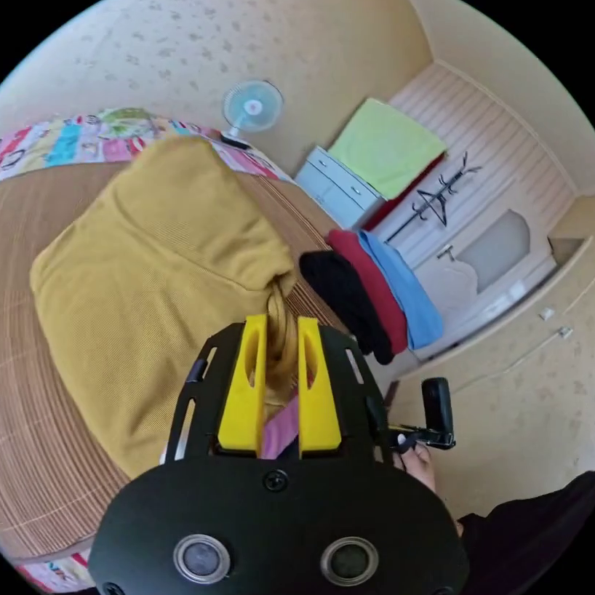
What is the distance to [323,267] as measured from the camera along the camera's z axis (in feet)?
1.673

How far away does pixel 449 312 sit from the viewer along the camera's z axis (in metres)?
1.794

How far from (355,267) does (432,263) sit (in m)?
1.792

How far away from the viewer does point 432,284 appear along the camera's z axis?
1.832m

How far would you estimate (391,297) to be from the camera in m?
0.446

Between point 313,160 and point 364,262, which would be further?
point 313,160

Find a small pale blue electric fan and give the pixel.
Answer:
[252, 107]

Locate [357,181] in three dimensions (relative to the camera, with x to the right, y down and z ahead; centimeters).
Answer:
(54.2, -104.6, 166.5)

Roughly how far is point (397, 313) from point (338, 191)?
166.7 cm

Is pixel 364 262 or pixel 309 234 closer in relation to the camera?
pixel 364 262

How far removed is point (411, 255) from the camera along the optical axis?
1.899 metres

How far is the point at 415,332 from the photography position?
422 millimetres

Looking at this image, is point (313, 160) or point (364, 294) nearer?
point (364, 294)

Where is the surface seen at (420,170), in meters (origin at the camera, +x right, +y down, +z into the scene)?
(1.088, -1.145, 1.463)

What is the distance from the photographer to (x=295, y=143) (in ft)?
5.276

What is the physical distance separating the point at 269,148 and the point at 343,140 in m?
0.781

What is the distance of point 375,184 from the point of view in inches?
66.71

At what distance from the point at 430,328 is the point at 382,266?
0.637 ft
